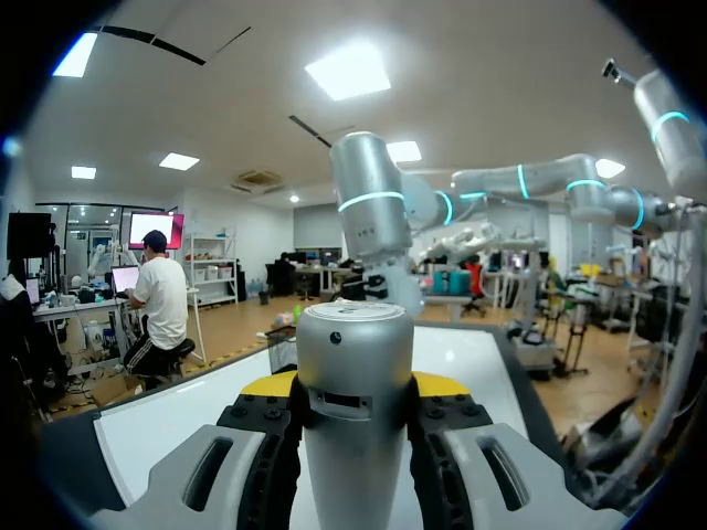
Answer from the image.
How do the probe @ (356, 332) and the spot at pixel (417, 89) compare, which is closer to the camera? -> the probe @ (356, 332)
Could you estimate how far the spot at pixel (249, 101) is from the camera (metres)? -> roughly 1.702 m
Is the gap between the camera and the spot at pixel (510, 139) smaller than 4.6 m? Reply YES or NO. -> YES
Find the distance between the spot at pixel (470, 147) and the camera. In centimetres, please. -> roughly 274.0 cm
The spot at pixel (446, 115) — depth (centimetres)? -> roughly 206.5 cm
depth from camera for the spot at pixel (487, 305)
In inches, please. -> roughly 182.0 in
